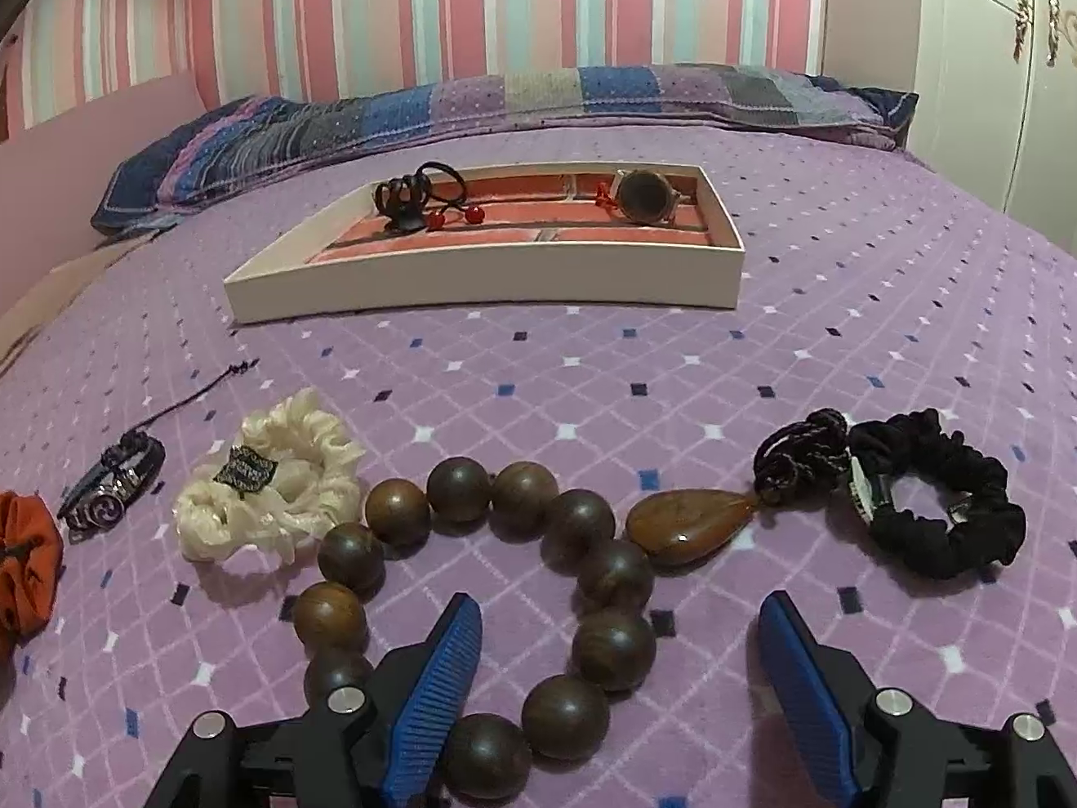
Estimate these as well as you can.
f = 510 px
The black scrunchie at [942, 502] or the patterned pillow: which one is nearer the camera?
Answer:
The black scrunchie.
Next, the distance between the black scrunchie at [942, 502] and the white tray at [485, 281].
Answer:
0.239 m.
How long is the teardrop pendant, measured along its longest visible side?
Answer:
0.036 m.
What depth would a depth sensor at the camera report for the cream scrunchie at [268, 478]?
Answer:
0.143 m.
